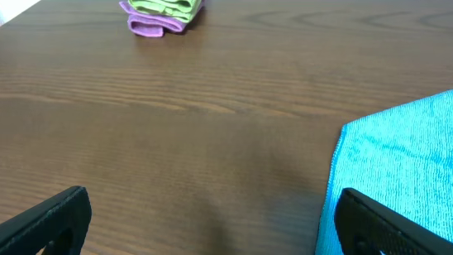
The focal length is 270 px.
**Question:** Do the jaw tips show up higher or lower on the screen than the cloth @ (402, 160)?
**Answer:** Lower

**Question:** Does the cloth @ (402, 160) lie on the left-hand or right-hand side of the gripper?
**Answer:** Right

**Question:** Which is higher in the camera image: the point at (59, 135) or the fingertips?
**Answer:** The point at (59, 135)

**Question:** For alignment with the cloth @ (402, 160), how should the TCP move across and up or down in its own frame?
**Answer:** Right 0.186m, down 0.088m

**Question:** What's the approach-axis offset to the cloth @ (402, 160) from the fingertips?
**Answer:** 0.138m

